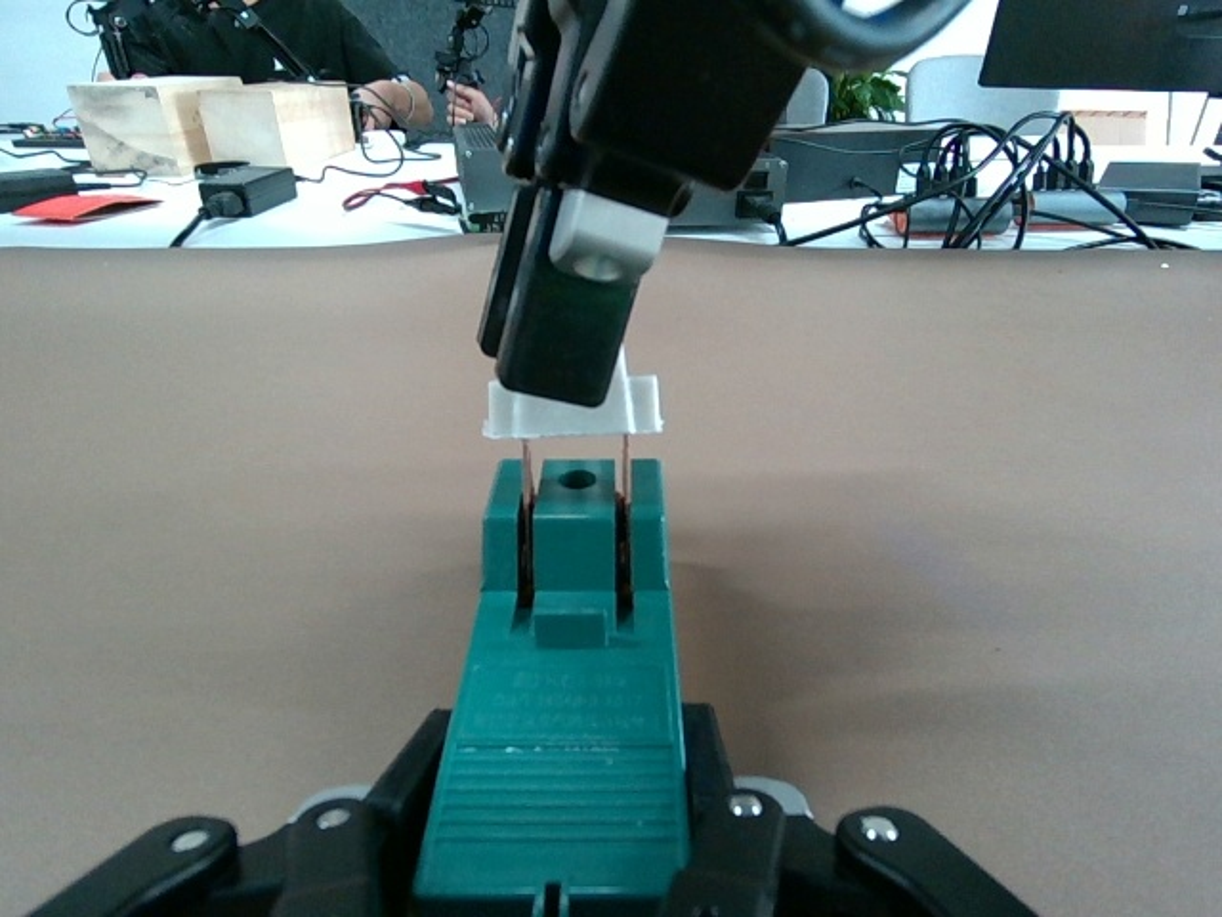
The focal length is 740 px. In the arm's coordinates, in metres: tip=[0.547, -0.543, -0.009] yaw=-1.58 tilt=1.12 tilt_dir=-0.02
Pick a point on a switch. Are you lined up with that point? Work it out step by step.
Switch: pixel (575, 629)
Where the gripper would land, going straight down: (570, 746)
Gap right in the image ≈ 0.001 m
Gap up in the image ≈ 0.004 m
Image right, in the arm's axes = (cos(yaw), sin(yaw)) = (cos(-1.58), sin(-1.58)) = (-0.009, -1.000)
Image up, in the arm's axes = (-sin(yaw), cos(yaw)) = (1.000, -0.009)
Move = gap right × image right + gap up × image up = 0.001 × (-0.009, -1.000) + 0.004 × (1.000, -0.009) = (0.004, -0.001) m
New position = tip + move = (0.547, -0.543) + (0.004, -0.001) = (0.551, -0.544) m
Distance to move = √(0.004² + (-0.001)²) = 0.004 m
Lined up (within 0.02 m)? 0.004 < 0.02, so yes
